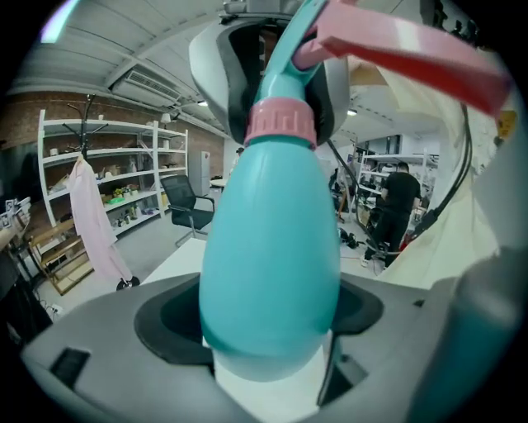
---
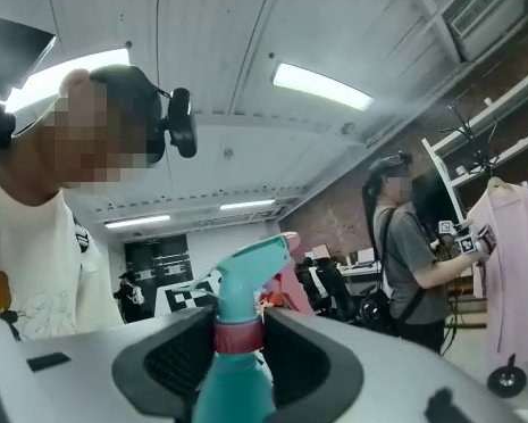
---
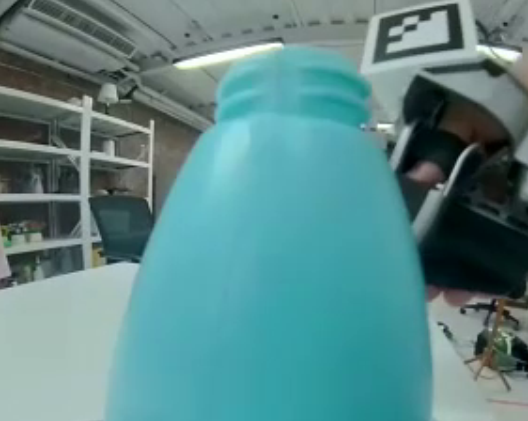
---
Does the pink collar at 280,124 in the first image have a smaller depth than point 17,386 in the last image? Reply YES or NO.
YES
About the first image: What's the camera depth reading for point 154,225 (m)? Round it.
2.1 m
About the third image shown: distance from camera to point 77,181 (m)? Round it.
2.8 m
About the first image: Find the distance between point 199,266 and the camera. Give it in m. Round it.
0.5 m
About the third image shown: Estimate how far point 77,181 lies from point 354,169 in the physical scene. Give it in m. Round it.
3.4 m
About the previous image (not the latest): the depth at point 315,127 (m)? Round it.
2.5 m
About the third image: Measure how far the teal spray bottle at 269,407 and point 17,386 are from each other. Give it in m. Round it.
0.2 m
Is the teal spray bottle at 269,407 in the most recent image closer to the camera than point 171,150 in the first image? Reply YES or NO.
YES
